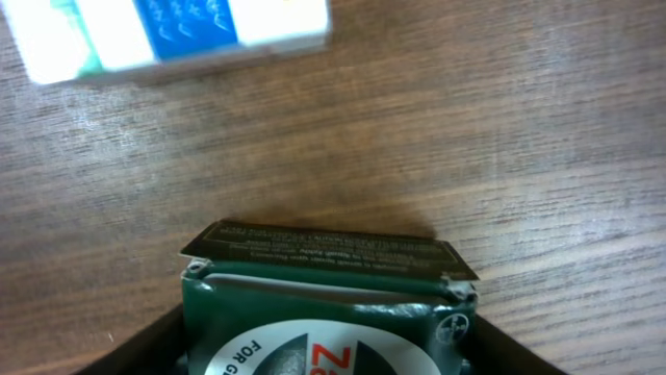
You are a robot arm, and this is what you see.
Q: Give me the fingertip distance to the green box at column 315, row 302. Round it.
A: The green box at column 315, row 302 is 3 centimeters away.
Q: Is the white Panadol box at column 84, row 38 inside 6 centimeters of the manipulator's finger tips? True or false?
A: False
